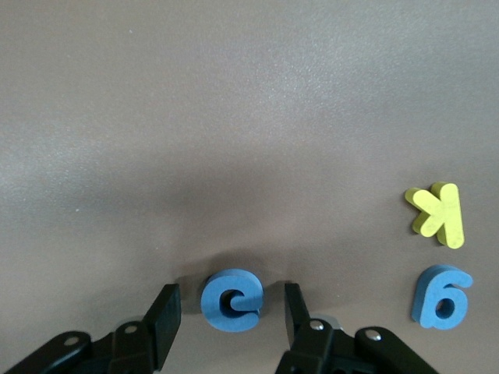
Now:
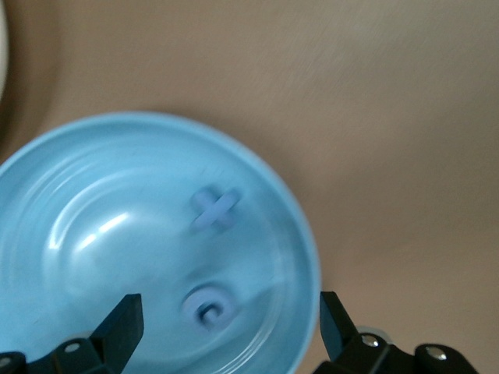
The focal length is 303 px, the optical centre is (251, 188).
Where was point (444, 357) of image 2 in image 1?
on the gripper
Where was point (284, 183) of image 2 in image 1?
out of view
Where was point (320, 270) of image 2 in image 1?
out of view
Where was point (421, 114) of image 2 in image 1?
[73, 285]
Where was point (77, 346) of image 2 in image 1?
on the gripper
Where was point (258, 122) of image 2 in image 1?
out of view
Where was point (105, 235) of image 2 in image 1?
out of view
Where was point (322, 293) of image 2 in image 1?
on the gripper
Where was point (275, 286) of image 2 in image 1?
out of view
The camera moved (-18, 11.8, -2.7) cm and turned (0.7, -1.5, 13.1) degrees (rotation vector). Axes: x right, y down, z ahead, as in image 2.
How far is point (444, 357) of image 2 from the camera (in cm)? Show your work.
Same point in image 1: it moves with the camera, so can't triangulate
Depth ≈ 9.2 cm
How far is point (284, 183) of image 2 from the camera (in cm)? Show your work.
Same point in image 1: out of view, so can't triangulate
Depth ≈ 18.9 cm
